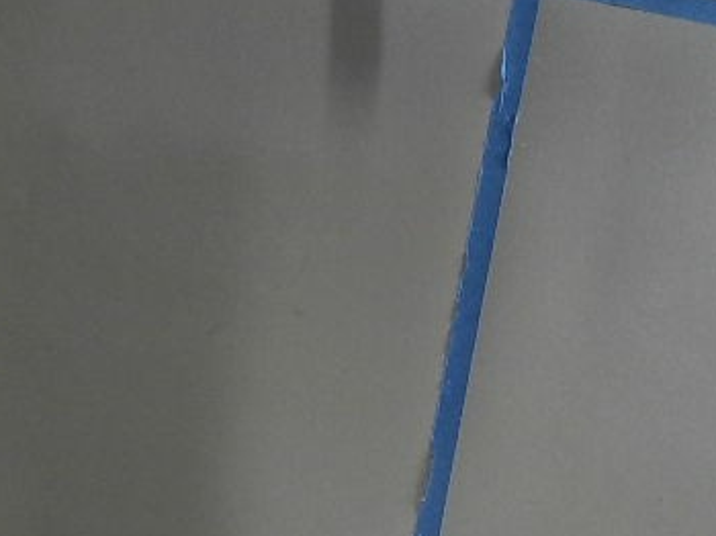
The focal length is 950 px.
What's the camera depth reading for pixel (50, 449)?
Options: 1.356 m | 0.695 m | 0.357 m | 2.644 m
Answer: 0.357 m
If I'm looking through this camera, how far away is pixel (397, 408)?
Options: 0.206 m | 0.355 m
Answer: 0.355 m
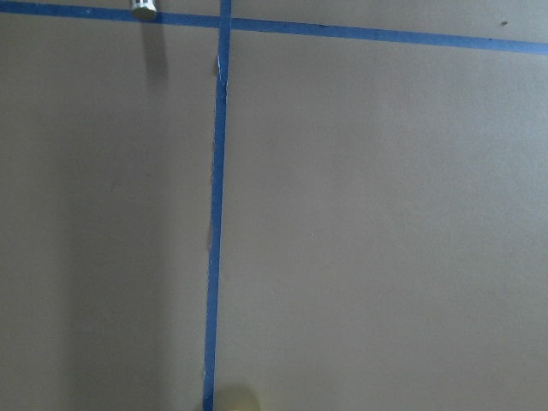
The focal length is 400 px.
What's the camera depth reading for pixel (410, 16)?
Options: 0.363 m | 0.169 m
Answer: 0.363 m
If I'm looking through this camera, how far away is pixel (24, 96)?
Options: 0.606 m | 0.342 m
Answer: 0.342 m
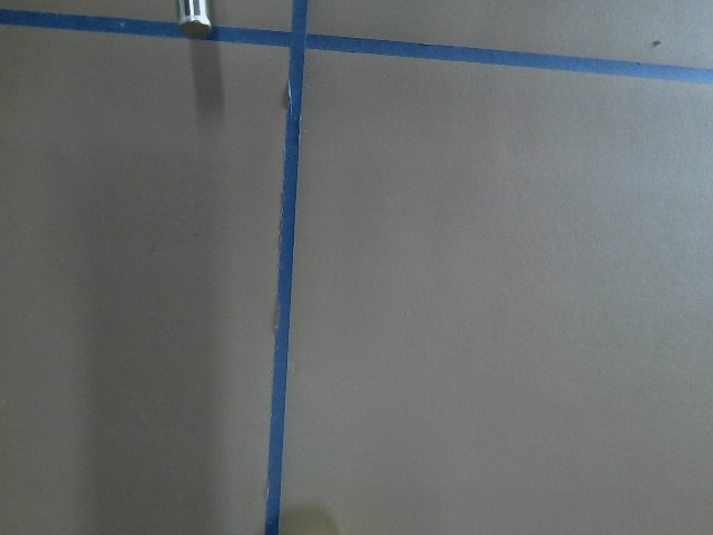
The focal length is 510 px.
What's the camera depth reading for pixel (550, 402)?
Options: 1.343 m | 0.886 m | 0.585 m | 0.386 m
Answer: 0.386 m
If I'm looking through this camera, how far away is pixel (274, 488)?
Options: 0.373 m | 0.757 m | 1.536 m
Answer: 0.373 m
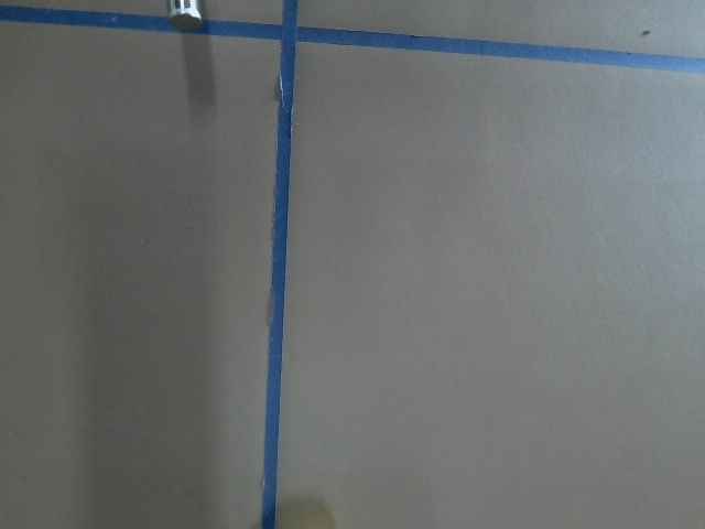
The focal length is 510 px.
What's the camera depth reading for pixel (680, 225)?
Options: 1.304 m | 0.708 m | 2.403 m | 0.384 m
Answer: 0.384 m
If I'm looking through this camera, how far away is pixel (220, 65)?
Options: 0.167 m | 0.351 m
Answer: 0.351 m
